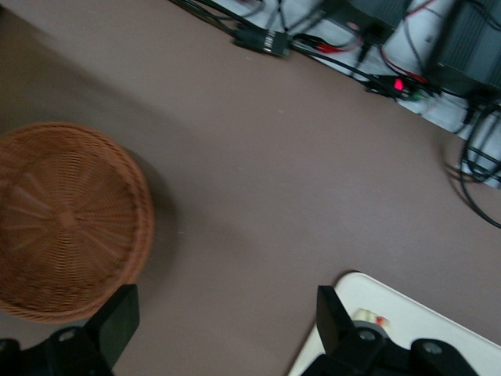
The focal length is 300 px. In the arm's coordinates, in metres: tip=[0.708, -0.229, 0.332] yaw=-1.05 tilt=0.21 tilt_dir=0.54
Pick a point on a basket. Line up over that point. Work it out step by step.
Basket: pixel (67, 218)
Going straight down, the gripper lands at: (245, 233)
Error right in the image ≈ -0.278 m
Error up in the image ≈ 0.027 m
Image right, in the arm's axes = (cos(yaw), sin(yaw)) = (cos(-1.05), sin(-1.05)) = (0.498, -0.867)
Image up, in the arm's axes = (-sin(yaw), cos(yaw)) = (0.867, 0.498)
Move = error right × image right + error up × image up = -0.278 × (0.498, -0.867) + 0.027 × (0.867, 0.498) = (-0.115, 0.254) m
New position = tip + move = (0.708, -0.229) + (-0.115, 0.254) = (0.593, 0.025) m
Length of the move = √((-0.115)² + 0.254²) = 0.279 m
Lined up to begin with (within 0.02 m)? 0.279 ≥ 0.02, so no
